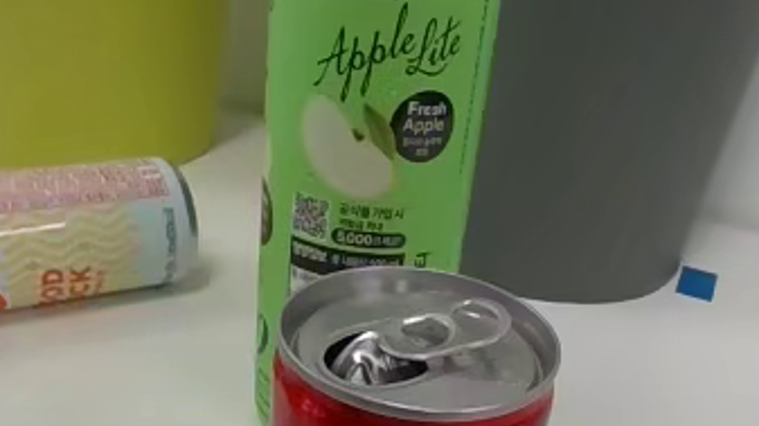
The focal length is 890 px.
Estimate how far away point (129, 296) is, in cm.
36.6
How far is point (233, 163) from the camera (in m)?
0.514
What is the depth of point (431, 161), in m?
0.242
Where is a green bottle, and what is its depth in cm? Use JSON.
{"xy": [384, 1], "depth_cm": 21.7}
